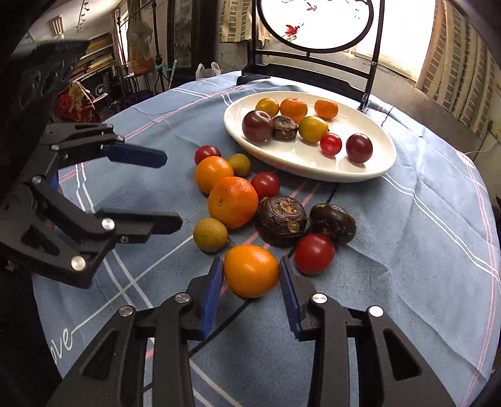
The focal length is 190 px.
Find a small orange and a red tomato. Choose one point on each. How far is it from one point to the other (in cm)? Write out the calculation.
Small orange: pixel (251, 269), depth ≈ 11.1 cm
Red tomato: pixel (315, 250), depth ≈ 12.9 cm
Difference across the image ≈ 4.6 cm
Depth difference = 12.9 - 11.1 = 1.8 cm
Total distance = √(difference across the image² + depth difference²) = √(4.6² + 1.8²) = 4.9 cm
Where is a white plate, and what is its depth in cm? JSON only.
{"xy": [300, 153], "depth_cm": 23.0}
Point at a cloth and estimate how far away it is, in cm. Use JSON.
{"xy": [404, 255], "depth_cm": 14.7}
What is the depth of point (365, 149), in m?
0.199
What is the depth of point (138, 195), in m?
0.189
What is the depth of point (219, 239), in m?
0.138
